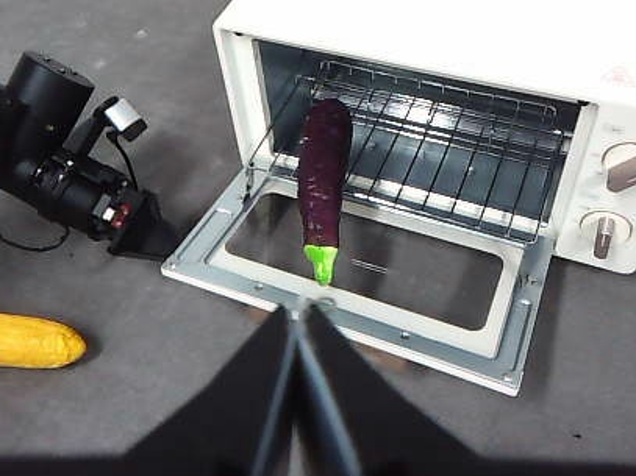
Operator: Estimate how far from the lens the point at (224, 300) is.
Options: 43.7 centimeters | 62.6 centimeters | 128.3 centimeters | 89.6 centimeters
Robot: 62.6 centimeters
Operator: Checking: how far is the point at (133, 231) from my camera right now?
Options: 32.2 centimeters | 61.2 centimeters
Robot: 61.2 centimeters
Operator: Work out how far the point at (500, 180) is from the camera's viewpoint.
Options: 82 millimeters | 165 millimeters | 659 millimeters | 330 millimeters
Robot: 659 millimeters
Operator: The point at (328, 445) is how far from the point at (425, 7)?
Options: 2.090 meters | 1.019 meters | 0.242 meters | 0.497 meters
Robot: 0.497 meters
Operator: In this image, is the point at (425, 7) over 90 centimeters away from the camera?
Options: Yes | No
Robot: No
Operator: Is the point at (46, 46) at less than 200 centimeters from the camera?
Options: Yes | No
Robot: Yes
